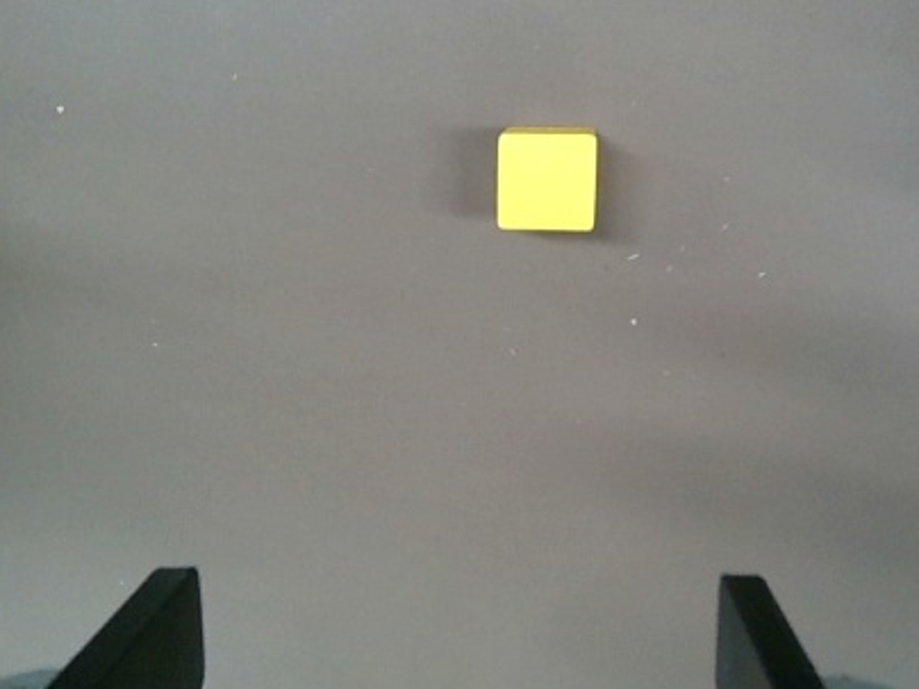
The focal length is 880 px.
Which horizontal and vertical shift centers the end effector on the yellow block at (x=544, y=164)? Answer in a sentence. For a straight-on approach to the yellow block at (x=544, y=164), shift the end effector 2.3 centimetres right and 8.3 centimetres up.
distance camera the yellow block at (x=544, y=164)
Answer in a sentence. The yellow block at (x=544, y=164) appears at a camera distance of 45.2 centimetres.
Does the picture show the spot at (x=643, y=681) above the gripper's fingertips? No.
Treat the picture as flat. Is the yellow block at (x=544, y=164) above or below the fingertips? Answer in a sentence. In the picture, the yellow block at (x=544, y=164) is above the fingertips.
